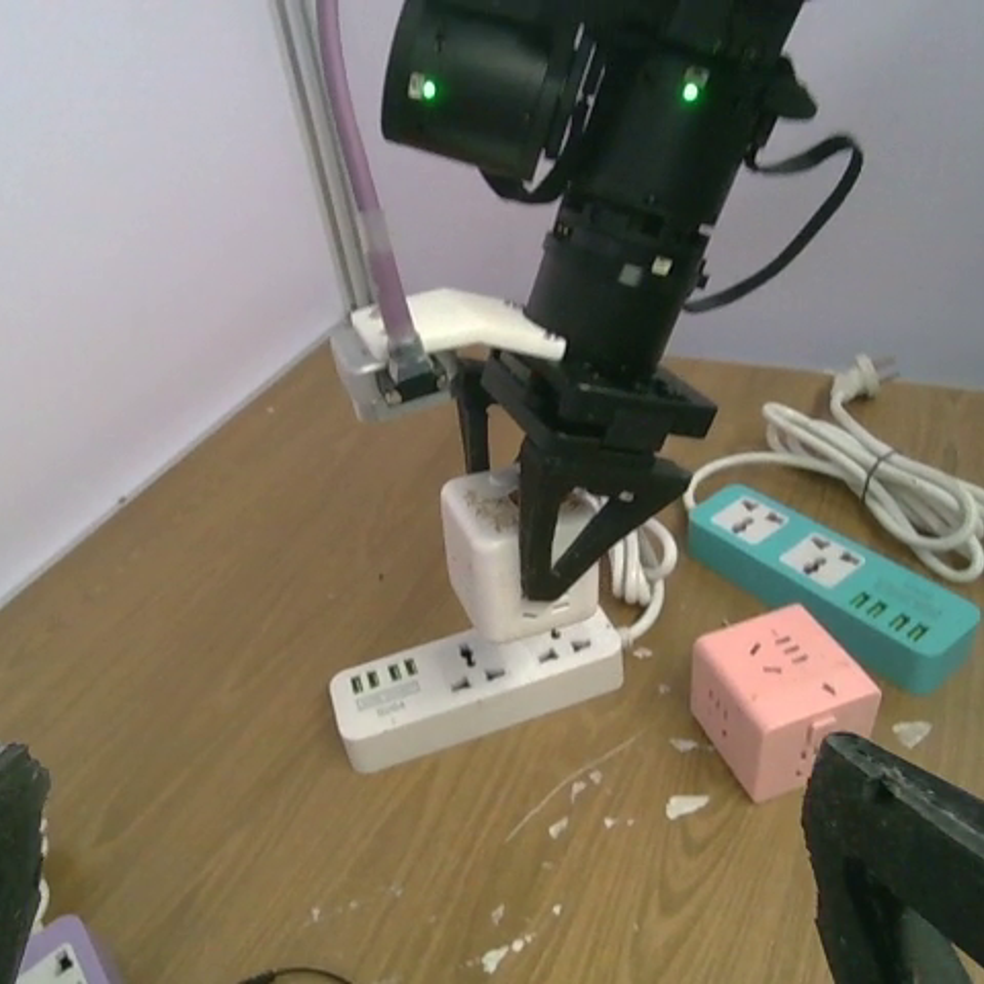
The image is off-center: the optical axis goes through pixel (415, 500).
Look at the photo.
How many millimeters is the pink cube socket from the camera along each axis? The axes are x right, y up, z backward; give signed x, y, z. 162, -83, -360
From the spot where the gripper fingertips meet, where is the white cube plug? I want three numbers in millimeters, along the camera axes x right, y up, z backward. 27, 33, -250
